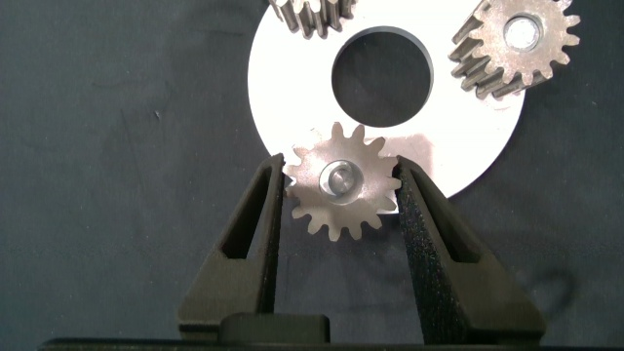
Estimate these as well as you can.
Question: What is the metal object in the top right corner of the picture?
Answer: A gear

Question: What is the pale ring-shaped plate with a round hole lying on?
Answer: A dark surface

Question: depth of the spot at (566, 223)
Roughly is fine.
Answer: 164 mm

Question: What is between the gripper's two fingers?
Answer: A metal gear

Question: Which one is more in the foreground, the spot at (305, 300) or the spot at (479, 85)?
Answer: The spot at (479, 85)

Question: What's the depth of the white disc seen at (284, 93) in this frame? Roughly is fine.
Answer: 163 mm

